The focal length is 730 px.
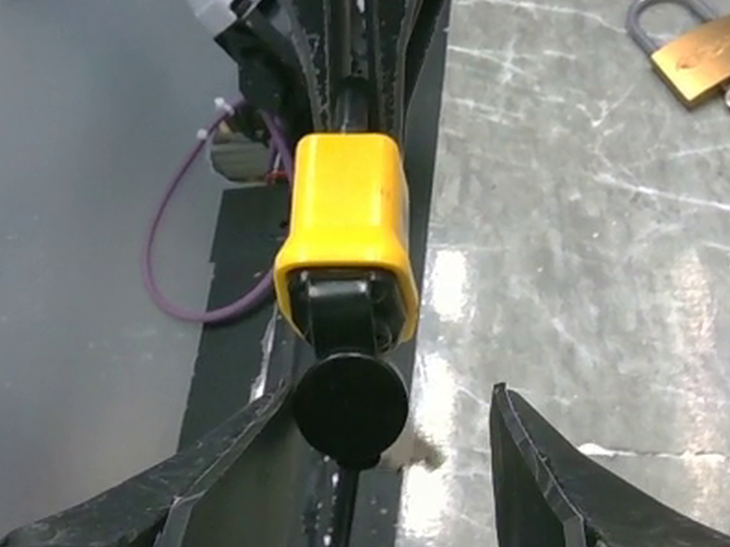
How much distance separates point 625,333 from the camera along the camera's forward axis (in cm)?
44.8

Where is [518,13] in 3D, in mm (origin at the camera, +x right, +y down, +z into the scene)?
(126, -211, 597)

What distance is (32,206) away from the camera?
2.120ft

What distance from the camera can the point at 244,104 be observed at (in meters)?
0.623

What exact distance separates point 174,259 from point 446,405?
24.7 centimetres

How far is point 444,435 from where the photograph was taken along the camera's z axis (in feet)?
1.483

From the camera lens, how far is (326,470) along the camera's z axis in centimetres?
46.2

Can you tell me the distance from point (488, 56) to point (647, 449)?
0.333 m

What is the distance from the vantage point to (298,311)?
153mm

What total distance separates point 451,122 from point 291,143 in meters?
0.124

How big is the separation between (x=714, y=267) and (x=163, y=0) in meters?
0.560

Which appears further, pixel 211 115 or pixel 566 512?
pixel 211 115

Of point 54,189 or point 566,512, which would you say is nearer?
point 566,512

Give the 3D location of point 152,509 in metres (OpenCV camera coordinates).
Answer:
(-0.025, 0.028, 0.086)

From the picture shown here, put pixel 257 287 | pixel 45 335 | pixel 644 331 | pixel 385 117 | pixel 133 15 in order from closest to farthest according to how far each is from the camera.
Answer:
1. pixel 385 117
2. pixel 644 331
3. pixel 257 287
4. pixel 45 335
5. pixel 133 15

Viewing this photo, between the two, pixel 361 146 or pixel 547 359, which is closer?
pixel 361 146

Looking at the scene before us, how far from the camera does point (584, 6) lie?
58.0 centimetres

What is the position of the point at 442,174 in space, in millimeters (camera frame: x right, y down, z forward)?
(58, -73, 545)

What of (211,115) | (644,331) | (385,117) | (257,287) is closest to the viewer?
(385,117)

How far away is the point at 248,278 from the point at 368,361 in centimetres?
40.8

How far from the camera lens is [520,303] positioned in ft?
1.570

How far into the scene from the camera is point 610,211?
491 millimetres

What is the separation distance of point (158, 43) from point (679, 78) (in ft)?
1.510
